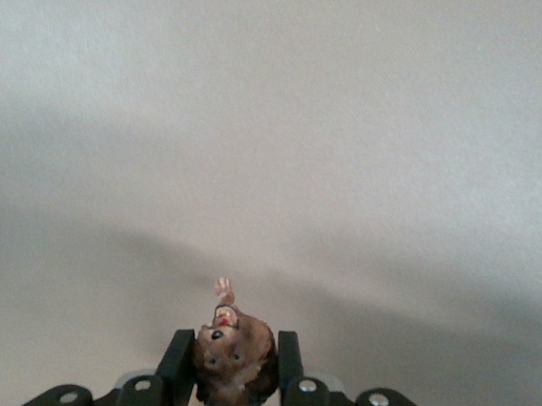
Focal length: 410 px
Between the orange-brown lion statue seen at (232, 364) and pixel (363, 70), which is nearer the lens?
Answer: The orange-brown lion statue seen at (232, 364).
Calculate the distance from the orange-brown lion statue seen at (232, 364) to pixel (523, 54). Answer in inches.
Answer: 10.3 inches.
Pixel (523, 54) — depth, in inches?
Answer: 10.3 inches.
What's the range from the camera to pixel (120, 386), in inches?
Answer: 4.7 inches.
